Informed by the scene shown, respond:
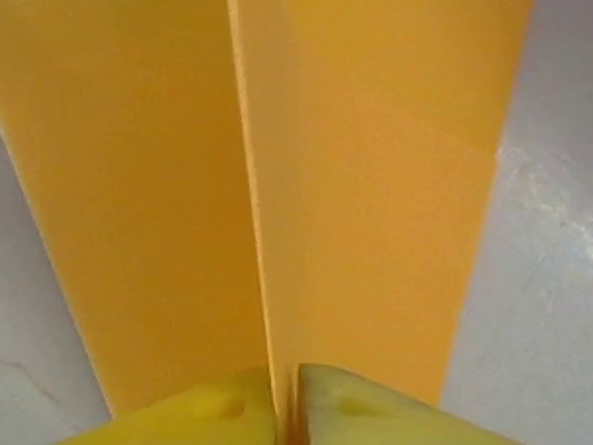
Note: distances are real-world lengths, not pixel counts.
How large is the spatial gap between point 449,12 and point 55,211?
74mm

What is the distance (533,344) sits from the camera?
120 mm

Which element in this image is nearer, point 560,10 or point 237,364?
point 237,364

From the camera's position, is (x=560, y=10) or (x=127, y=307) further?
(x=560, y=10)

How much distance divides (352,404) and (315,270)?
35 mm

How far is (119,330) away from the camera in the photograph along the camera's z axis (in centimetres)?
11.3

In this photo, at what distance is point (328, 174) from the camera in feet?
0.40

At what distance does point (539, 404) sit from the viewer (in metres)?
0.12

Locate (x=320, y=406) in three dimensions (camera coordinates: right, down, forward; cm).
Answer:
(0.2, 1.9, 8.2)

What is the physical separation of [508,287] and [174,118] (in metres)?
0.06

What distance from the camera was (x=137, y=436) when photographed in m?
0.08

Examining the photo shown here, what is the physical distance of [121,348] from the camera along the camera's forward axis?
0.11 meters

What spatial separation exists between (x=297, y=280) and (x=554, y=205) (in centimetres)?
4.5

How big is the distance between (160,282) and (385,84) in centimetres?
4.8

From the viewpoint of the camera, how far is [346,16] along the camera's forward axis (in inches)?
5.07

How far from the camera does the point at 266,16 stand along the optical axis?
0.13 m

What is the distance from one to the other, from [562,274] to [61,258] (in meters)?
0.08

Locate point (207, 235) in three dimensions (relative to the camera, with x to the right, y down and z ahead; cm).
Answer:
(-1.3, 0.2, 11.7)

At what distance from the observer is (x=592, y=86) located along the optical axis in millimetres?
133

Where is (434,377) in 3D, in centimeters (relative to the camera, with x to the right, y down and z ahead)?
(2.0, 2.3, 11.7)
